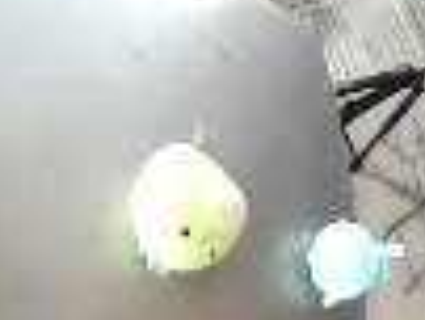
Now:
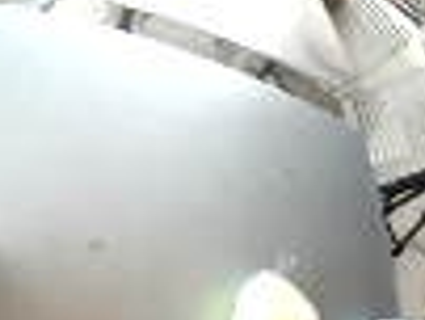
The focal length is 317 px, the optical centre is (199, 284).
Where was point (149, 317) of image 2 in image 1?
[31, 205]
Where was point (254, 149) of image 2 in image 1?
[180, 26]
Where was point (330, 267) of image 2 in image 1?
[268, 159]
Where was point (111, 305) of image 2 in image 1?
out of view
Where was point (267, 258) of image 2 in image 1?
[183, 133]
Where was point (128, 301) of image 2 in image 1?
[5, 186]
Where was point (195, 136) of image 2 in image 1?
[106, 10]
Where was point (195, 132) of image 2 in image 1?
[107, 6]
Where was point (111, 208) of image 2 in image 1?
out of view
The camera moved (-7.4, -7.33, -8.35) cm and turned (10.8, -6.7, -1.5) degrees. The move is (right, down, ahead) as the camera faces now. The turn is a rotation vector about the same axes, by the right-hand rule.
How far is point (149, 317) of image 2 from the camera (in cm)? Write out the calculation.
Same point in image 1: (31, 205)
Lens distortion: too large to triangulate
Estimated depth ≈ 42.7 cm
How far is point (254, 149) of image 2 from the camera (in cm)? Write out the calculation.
Same point in image 1: (180, 26)
Lens distortion: too large to triangulate
Estimated depth ≈ 58.1 cm
